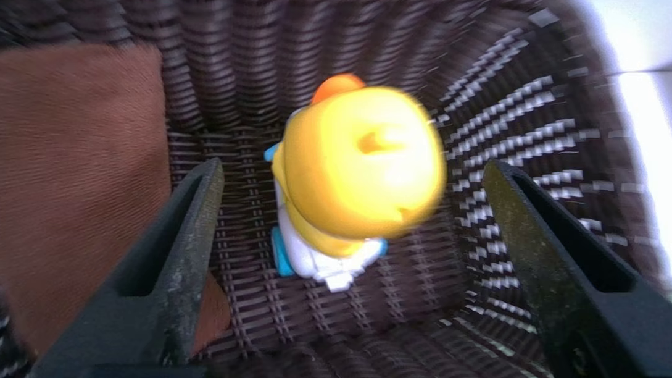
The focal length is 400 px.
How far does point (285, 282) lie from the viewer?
0.725ft

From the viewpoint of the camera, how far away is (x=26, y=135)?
0.119 m

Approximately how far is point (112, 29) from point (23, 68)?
0.120ft

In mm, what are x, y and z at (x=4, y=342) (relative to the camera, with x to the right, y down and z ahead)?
(-142, 66, 164)

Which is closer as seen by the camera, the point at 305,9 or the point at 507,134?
the point at 305,9

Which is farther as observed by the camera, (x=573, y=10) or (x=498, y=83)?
(x=498, y=83)

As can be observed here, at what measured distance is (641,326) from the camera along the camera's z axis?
2.93 inches

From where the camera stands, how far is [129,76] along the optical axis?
5.50 inches

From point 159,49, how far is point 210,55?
0.021 meters

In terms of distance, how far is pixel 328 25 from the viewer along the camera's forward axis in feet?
0.567

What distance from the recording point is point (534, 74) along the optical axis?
0.199 m

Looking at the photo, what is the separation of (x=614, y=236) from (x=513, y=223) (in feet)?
0.306

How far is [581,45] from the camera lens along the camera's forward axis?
0.595 ft

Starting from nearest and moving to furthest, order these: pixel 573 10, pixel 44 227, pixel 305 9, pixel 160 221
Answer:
1. pixel 160 221
2. pixel 44 227
3. pixel 305 9
4. pixel 573 10

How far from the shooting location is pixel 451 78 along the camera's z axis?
23.1 centimetres

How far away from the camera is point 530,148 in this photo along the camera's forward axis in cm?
20.6

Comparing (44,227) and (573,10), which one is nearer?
(44,227)

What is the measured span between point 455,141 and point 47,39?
0.214 meters

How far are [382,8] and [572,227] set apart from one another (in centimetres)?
11.9

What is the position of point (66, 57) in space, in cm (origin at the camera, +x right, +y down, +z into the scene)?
(-9.4, -4.6, 13.3)

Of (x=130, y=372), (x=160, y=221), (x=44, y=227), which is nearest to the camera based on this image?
(x=130, y=372)

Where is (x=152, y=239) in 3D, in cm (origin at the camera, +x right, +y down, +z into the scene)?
(-4.2, 1.2, 9.0)

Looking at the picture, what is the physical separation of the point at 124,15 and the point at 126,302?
0.120 meters
